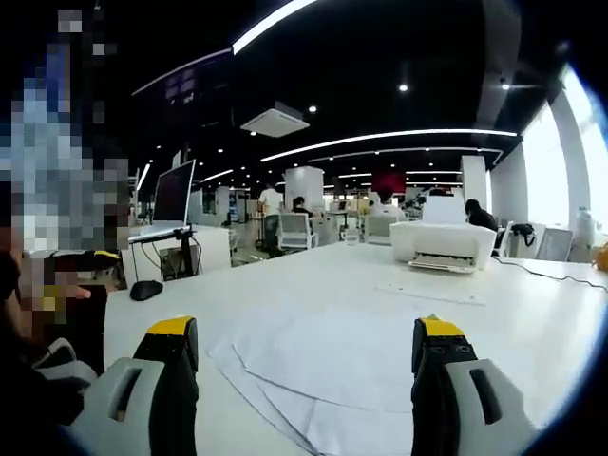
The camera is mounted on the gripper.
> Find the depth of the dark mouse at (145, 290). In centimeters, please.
roughly 35.1 centimeters
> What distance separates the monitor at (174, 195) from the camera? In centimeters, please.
roughly 64.2 centimeters
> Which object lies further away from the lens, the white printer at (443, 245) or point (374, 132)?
point (374, 132)
